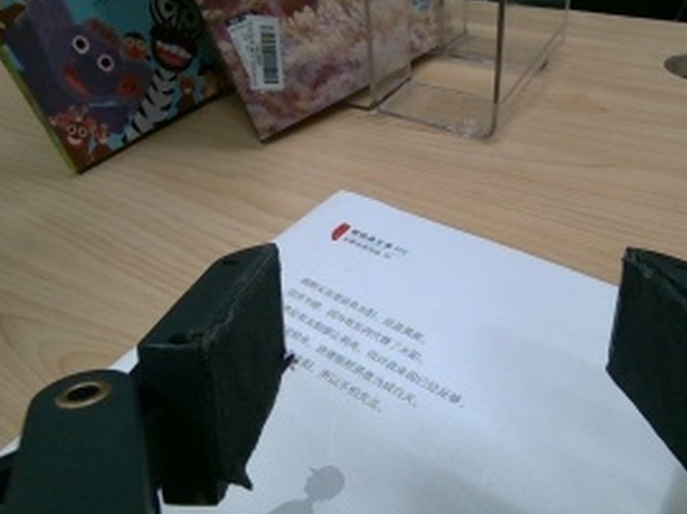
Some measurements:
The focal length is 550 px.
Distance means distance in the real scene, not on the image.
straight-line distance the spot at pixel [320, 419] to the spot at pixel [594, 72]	0.335 m
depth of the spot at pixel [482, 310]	0.166 m
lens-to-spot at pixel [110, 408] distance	0.065 m
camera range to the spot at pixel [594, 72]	0.369 m
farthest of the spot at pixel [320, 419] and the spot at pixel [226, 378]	the spot at pixel [320, 419]
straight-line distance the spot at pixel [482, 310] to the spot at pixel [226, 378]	0.109 m
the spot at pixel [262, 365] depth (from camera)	0.089 m
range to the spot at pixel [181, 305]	0.079 m
